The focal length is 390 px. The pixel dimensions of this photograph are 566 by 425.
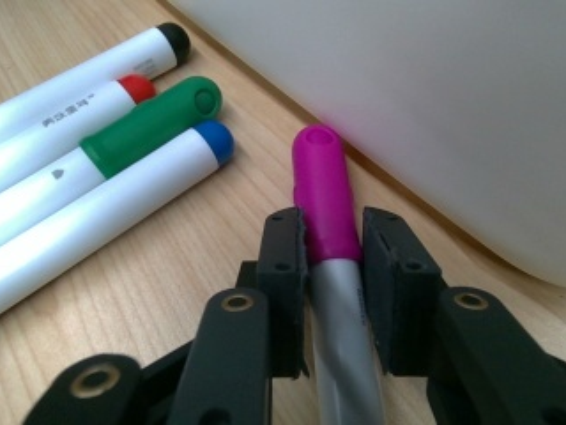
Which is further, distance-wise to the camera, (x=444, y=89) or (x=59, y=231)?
(x=59, y=231)

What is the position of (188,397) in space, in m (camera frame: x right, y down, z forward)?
(-0.012, 0.023, 0.048)

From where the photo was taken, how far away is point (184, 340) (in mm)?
104

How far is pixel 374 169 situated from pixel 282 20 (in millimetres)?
54

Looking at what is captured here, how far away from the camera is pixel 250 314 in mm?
62

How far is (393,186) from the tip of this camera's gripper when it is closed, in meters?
0.03

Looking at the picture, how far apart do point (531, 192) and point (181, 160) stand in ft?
0.30

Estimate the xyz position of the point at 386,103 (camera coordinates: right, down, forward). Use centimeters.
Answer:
(2.5, -2.7, 9.3)

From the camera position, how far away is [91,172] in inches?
4.54

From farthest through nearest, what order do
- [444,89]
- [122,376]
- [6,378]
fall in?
[6,378] > [444,89] > [122,376]

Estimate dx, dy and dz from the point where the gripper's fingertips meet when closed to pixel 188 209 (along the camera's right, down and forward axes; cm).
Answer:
(-4.4, -0.7, 1.2)

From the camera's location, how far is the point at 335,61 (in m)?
0.10

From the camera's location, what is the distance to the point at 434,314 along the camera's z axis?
69 mm

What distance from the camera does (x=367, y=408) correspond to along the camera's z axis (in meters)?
0.07

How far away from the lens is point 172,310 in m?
0.11

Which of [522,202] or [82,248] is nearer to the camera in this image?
[522,202]

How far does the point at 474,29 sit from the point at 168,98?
0.09 meters

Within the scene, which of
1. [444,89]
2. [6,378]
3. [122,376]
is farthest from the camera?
[6,378]

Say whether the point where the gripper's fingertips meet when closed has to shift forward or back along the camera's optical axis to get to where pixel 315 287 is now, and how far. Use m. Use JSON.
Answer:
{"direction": "back", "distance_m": 0.027}

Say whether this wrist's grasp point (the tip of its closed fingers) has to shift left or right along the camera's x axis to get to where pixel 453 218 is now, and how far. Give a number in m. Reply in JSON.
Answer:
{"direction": "right", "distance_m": 0.034}

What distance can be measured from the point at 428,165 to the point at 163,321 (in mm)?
82

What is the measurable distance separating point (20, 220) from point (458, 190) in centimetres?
11.8

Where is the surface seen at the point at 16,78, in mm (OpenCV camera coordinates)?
(-104, -53, 155)

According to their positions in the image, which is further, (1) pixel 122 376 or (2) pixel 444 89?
(2) pixel 444 89

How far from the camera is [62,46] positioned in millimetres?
163

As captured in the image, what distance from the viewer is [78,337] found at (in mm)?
106

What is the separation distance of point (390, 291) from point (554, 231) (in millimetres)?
40
